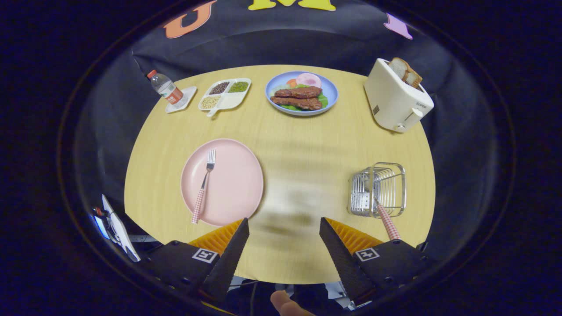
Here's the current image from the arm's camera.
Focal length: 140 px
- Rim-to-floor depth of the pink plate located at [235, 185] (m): 0.02 metres
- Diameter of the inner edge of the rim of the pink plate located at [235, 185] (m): 0.19 metres
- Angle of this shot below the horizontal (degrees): 71°
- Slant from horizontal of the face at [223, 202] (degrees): 2°
